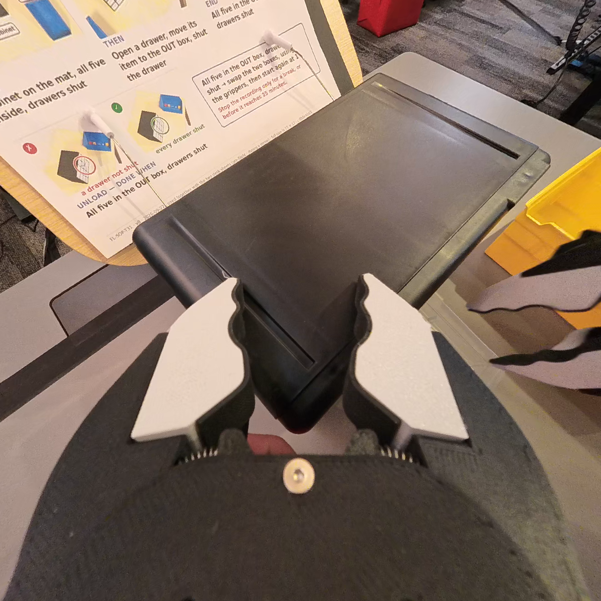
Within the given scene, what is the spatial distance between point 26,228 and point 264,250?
180.1 centimetres

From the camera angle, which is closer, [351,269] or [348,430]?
[351,269]

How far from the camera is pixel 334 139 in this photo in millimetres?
191

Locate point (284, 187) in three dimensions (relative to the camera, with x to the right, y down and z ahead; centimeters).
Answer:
(-1.1, -7.7, 17.2)

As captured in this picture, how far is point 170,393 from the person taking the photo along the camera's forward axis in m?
0.069

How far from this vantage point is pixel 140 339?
352 millimetres

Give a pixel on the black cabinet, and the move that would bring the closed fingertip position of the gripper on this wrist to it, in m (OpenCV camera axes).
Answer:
(341, 182), offset (0.028, -0.071, 0.030)

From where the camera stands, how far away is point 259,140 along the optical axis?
0.785 ft

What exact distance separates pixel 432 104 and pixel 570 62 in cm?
289.2

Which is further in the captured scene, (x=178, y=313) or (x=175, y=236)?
(x=178, y=313)

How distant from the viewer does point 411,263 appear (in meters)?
0.147

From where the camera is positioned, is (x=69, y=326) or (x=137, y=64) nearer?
(x=137, y=64)

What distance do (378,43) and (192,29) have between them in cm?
260.8

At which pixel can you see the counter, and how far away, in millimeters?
[29,312], 369 millimeters

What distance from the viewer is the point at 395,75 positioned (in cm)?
59.8

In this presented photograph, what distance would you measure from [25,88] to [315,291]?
0.230 meters

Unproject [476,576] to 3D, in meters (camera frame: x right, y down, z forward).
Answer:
(0.026, 0.041, 0.038)

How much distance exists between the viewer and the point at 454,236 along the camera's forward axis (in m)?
0.155

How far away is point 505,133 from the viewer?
7.49 inches
